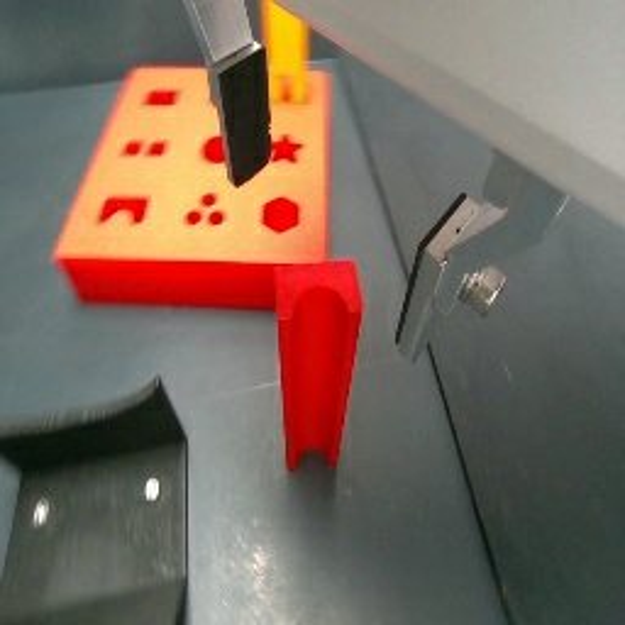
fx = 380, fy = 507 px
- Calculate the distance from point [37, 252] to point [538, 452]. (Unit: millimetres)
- 461 millimetres
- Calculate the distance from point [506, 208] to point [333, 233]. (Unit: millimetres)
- 309 millimetres
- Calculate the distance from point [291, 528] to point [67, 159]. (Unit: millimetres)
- 414 millimetres
